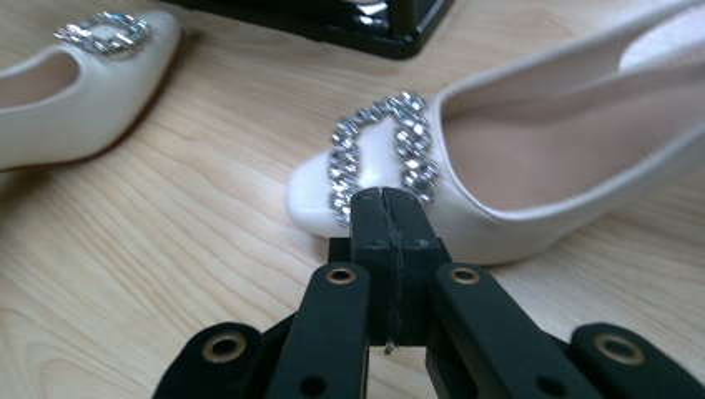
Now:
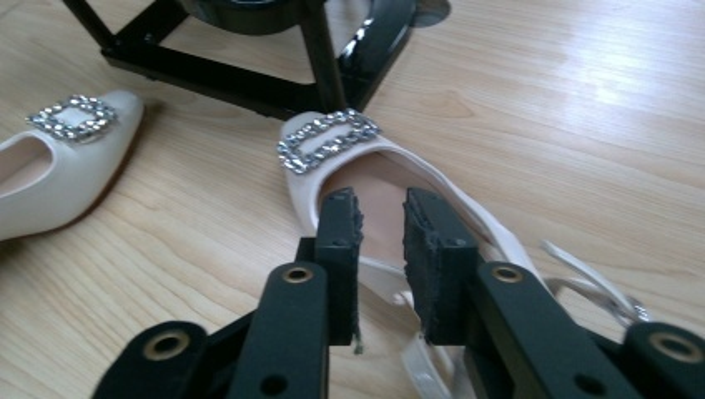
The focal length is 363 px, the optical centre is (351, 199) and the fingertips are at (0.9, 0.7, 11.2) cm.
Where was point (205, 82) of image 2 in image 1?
[248, 5]
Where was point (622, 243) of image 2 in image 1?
out of view
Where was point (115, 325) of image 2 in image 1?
[146, 261]
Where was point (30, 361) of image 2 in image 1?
[53, 297]
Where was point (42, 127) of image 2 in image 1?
[70, 40]
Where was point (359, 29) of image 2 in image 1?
out of view
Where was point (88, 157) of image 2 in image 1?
[120, 75]
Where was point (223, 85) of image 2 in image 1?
[269, 8]
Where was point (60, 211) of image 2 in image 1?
[90, 135]
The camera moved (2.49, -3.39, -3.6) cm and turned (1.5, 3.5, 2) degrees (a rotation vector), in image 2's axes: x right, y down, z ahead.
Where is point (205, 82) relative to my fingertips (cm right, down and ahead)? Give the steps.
Match in image 1: (248, 5)
Lens distortion: small
Without the rotation = (248, 5) rotated by (-1.5, -3.5, -2) degrees = (219, 17)
Parallax in y = 17 − 82 = -65 px
Pixels from centre = 17 − 199 = -182 px
Depth = (focal length × move down − pixels from centre × move ahead) / parallax = (363 × (-3.39) − (-182) × (-3.6)) / (-65) = (-1230.57 − 655.2) / (-65) = -1885.77 / (-65) = 29.0 cm
Right of the camera = (x − centre x) × depth / focal length = (205 − 351) × 29.0 / 363 = -11.7 cm
Down from the camera = (y − centre y) × depth / focal length = (82 − 199) × 29.0 / 363 = -9.3 cm
From the fingertips = (right, down, depth) − fingertips = (-11.7, -9.3, 29.0) − (0.9, 0.7, 11.2) = (-12.6, -10.0, 17.8) cm
Between the fingers? no
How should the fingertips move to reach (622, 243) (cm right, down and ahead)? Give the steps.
Match in image 1: out of view, so can't triangulate
Depth by eye ≈ 19.0 cm
Right of the camera ≈ 14.4 cm
Down from the camera ≈ 2.4 cm
From the fingertips = (right, down, depth) − fingertips = (14.4, 2.4, 19.0) − (0.9, 0.7, 11.2) = (13.5, 1.7, 7.8) cm
Between the fingers? no
